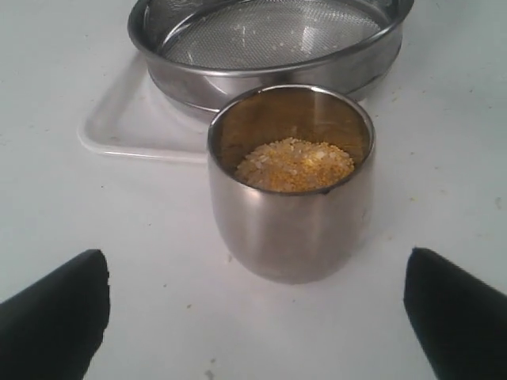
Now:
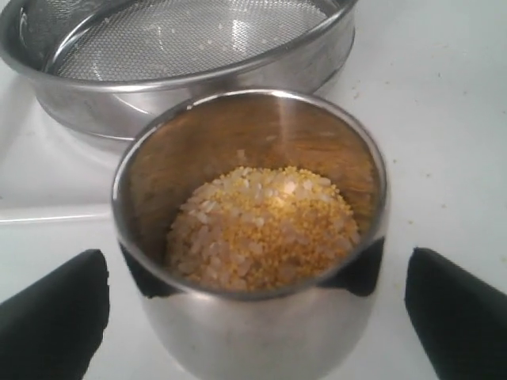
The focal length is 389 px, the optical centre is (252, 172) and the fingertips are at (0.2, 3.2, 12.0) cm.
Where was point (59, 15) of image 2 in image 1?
[170, 10]
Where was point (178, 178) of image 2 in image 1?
[248, 138]
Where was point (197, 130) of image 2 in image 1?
[264, 108]
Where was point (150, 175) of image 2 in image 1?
[232, 132]
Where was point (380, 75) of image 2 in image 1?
[420, 85]
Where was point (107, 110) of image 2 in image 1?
[198, 87]
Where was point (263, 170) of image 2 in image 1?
[306, 142]
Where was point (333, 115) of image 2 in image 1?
[350, 107]
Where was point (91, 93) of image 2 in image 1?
[188, 73]
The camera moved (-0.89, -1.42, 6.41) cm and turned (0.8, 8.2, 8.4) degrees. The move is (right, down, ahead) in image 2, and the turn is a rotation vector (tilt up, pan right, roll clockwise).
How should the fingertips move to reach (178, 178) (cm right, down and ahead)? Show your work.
Match in image 1: (248, 138)
Lens distortion: small
With the camera's turn undone = (248, 138) rotated by (-0.8, -8.2, -8.4) degrees = (187, 148)
Disparity in y = 148 − 178 = -30 px
Pixels from centre = 148 − 172 = -24 px
Depth = (focal length × move down − pixels from centre × move ahead) / disparity = (389 × (-1.42) − (-24) × 6.41) / (-30) = (-552.38 − (-153.84)) / (-30) = -398.54 / (-30) = 13.3 cm
Right of the camera = (x − centre x) × depth / focal length = (178 − 252) × 13.3 / 389 = -2.5 cm
Down from the camera = (y − centre y) × depth / focal length = (178 − 172) × 13.3 / 389 = 0.2 cm
From the fingertips = (right, down, depth) − fingertips = (-2.5, 0.2, 13.3) − (0.2, 3.2, 12.0) = (-2.7, -3.0, 1.3) cm
If I closed now, would that point be between the fingertips? no
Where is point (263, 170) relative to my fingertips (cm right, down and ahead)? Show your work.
Match in image 1: (306, 142)
Lens distortion: small
With the camera's turn undone = (306, 142) rotated by (-0.8, -8.2, -8.4) degrees = (246, 144)
Disparity in y = 144 − 170 = -26 px
Pixels from centre = 144 − 172 = -28 px
Depth = (focal length × move down − pixels from centre × move ahead) / disparity = (389 × (-1.42) − (-28) × 6.41) / (-26) = (-552.38 − (-179.48)) / (-26) = -372.9 / (-26) = 14.3 cm
Right of the camera = (x − centre x) × depth / focal length = (263 − 252) × 14.3 / 389 = 0.4 cm
Down from the camera = (y − centre y) × depth / focal length = (170 − 172) × 14.3 / 389 = -0.1 cm
From the fingertips = (right, down, depth) − fingertips = (0.4, -0.1, 14.3) − (0.2, 3.2, 12.0) = (0.2, -3.3, 2.3) cm
If I closed now, would that point be between the fingertips? no
